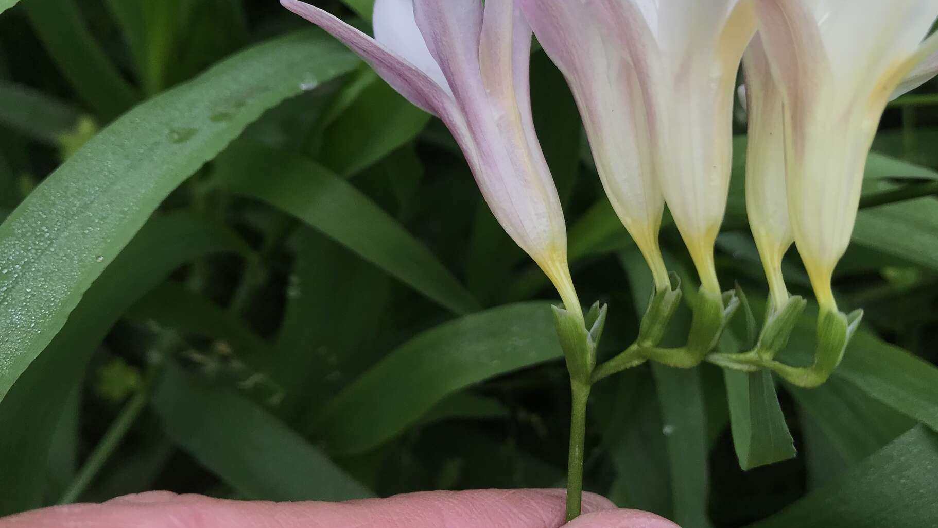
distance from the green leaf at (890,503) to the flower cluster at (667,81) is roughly 7.7 centimetres
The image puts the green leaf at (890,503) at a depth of 13.6 centimetres.
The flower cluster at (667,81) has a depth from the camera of 10.3 centimetres.
